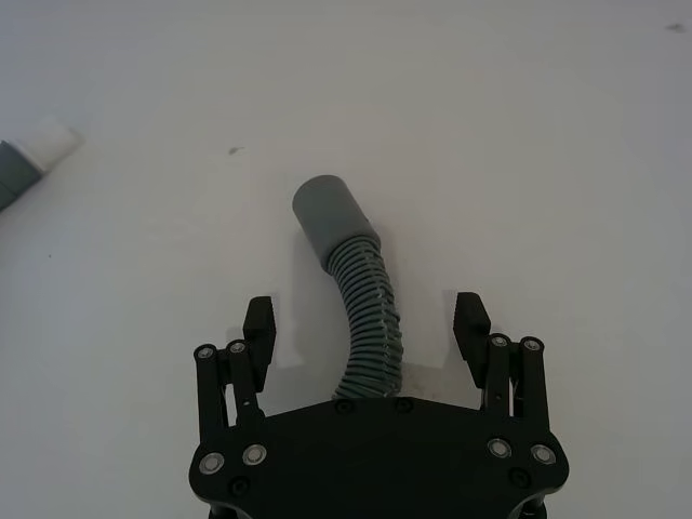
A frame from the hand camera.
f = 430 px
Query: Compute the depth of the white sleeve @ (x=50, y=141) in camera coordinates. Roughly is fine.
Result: I'd say 10 inches.
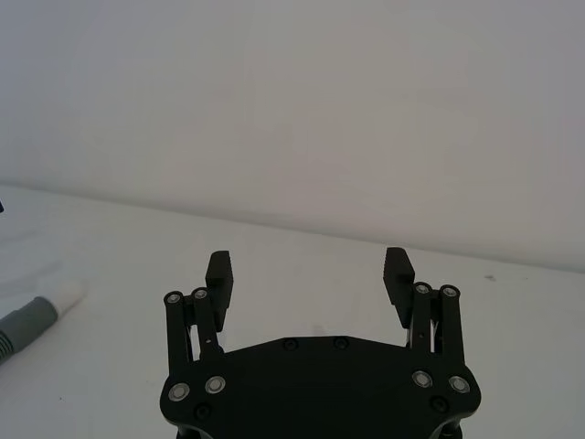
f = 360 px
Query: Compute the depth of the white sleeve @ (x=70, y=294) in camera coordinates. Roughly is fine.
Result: I'd say 12 inches.
